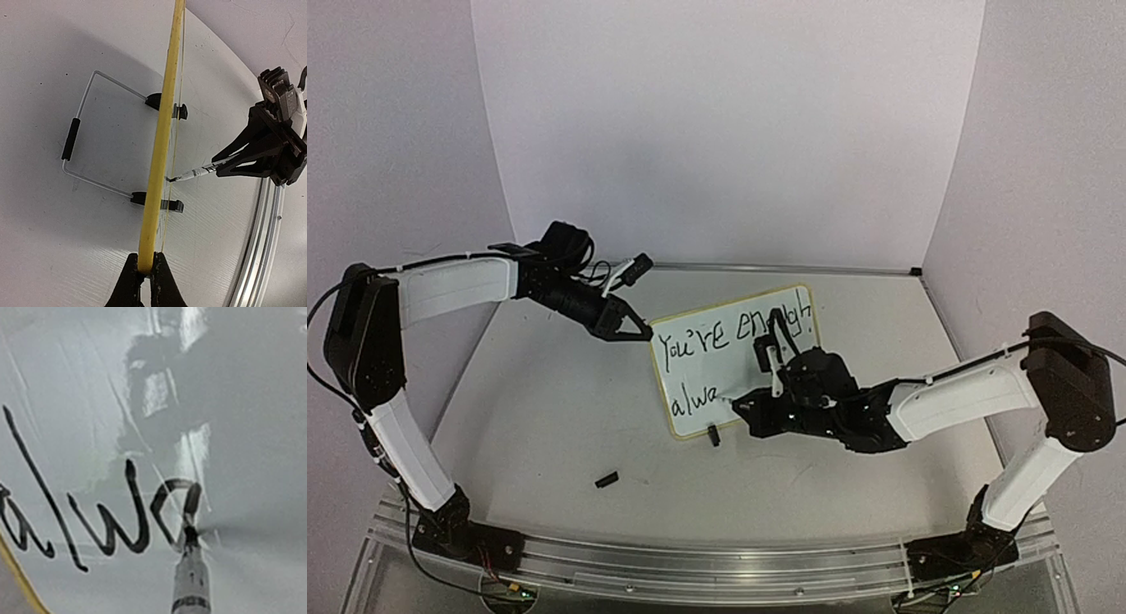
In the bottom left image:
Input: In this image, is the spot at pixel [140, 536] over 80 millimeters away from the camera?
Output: yes
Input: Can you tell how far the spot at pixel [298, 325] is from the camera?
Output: By my estimate, the spot at pixel [298, 325] is 100 millimeters from the camera.
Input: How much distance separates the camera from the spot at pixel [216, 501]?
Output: The scene depth at the spot at pixel [216, 501] is 131 millimeters.
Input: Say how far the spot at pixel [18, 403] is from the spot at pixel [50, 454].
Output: The vector from the spot at pixel [18, 403] to the spot at pixel [50, 454] has a length of 17 millimeters.
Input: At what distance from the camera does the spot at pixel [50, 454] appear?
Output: In this image, the depth of the spot at pixel [50, 454] is roughly 150 millimeters.
